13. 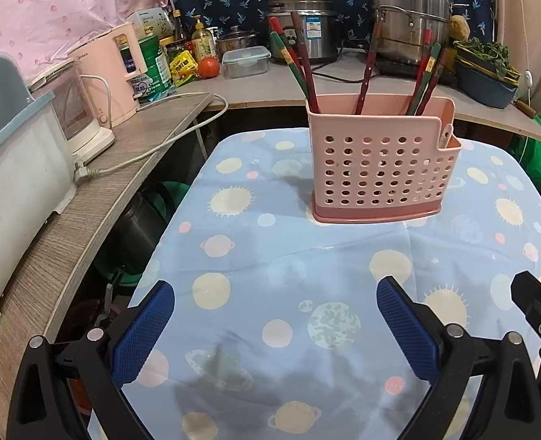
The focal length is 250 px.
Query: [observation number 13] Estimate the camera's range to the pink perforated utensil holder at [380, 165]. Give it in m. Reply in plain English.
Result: Approximately 0.243 meters.
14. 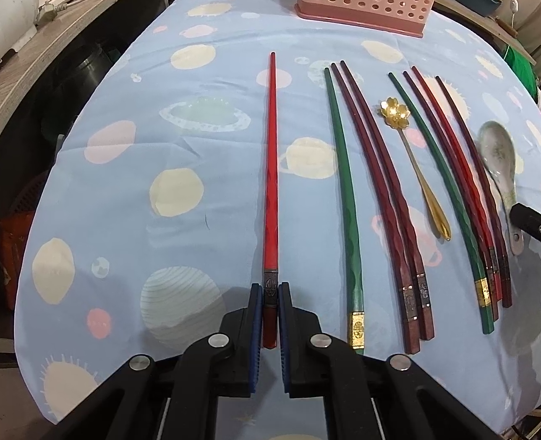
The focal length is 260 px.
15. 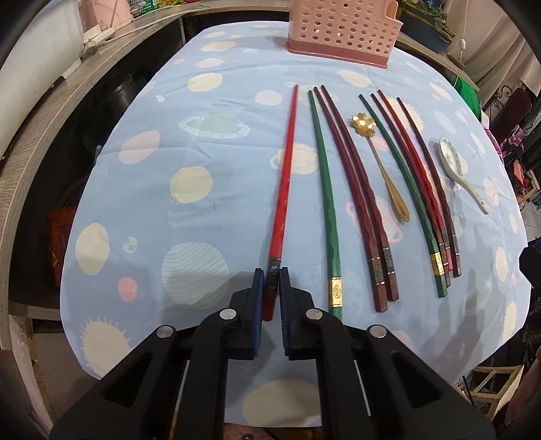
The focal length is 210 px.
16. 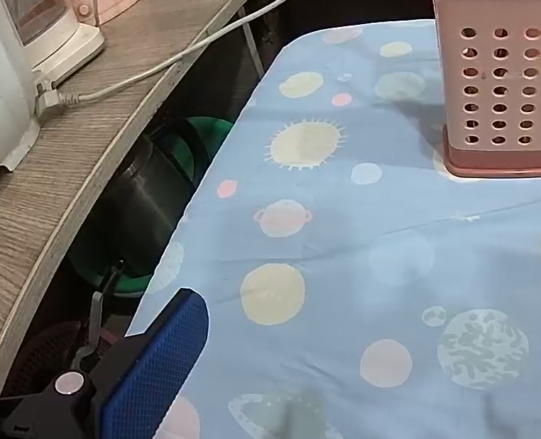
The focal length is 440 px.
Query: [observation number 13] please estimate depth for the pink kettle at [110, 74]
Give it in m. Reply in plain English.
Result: Around 0.426 meters.
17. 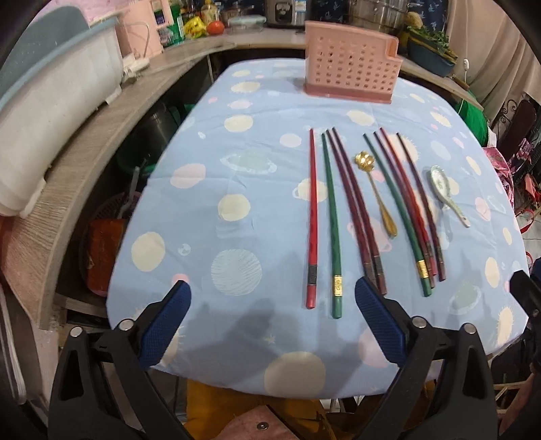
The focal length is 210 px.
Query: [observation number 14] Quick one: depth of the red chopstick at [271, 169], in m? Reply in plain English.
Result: 0.159 meters from the camera.
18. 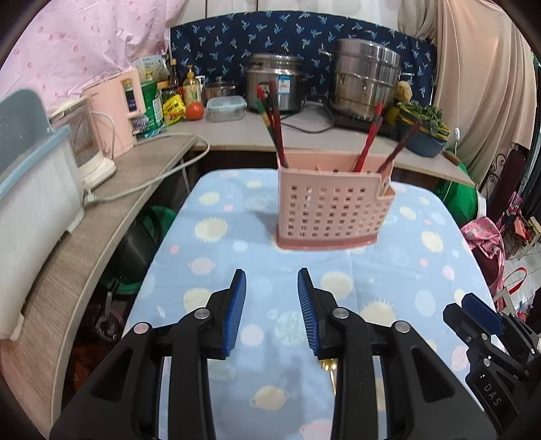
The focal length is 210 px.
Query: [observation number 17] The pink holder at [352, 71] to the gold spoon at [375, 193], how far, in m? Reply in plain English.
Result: Just about 0.242 meters.
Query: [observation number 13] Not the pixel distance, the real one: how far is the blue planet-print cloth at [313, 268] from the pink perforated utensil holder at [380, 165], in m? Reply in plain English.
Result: Just about 0.135 meters.
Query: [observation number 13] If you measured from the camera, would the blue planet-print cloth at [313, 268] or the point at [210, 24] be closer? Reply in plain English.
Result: the blue planet-print cloth at [313, 268]
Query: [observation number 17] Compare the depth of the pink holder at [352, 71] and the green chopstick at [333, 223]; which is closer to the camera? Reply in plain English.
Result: The green chopstick, by the look of it.
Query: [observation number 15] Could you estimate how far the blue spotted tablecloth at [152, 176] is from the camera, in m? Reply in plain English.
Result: Somewhere near 0.155 meters.
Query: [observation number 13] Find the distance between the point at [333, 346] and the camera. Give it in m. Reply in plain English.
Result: Maybe 0.211 meters.
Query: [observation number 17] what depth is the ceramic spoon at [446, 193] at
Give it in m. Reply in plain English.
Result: It's 0.215 meters away.
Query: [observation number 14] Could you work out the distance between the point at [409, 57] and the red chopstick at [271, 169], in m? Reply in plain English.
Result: Approximately 0.232 meters.
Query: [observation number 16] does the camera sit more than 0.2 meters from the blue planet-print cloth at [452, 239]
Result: yes
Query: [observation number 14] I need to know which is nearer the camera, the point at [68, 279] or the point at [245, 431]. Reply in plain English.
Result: The point at [245, 431], it seems.
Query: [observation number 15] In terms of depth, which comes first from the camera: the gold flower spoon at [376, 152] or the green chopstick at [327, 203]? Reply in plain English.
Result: The green chopstick is closest.
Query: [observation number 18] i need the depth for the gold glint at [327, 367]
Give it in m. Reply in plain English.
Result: 0.201 meters from the camera.
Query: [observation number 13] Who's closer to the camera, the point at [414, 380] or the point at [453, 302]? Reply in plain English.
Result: Going with the point at [414, 380].
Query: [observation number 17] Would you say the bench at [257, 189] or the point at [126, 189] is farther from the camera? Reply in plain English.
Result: The point at [126, 189] is deeper.
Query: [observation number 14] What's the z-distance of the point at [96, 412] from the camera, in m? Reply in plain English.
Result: It's roughly 0.041 meters from the lens.
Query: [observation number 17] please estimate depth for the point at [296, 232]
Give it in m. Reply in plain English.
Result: Approximately 0.205 meters.
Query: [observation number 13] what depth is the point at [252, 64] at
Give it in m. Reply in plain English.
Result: The point at [252, 64] sits about 0.638 meters away.
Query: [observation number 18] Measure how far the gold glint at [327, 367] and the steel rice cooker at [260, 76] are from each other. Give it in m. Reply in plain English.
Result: They're about 0.867 meters apart.
